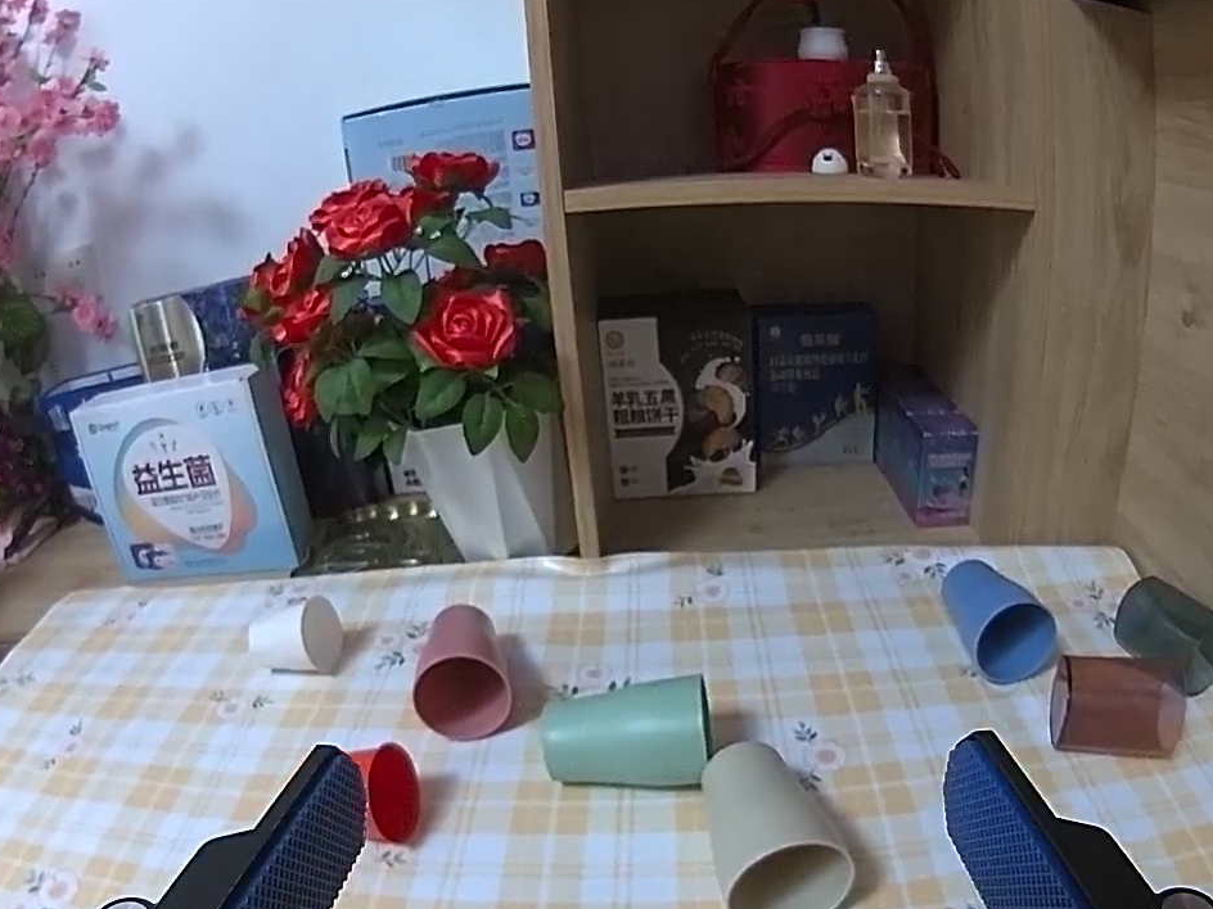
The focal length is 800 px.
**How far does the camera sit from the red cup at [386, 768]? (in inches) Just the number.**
18.7

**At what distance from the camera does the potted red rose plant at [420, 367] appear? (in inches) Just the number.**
24.9

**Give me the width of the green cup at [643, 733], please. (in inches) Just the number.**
2.5

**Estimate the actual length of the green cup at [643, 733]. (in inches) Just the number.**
4.2

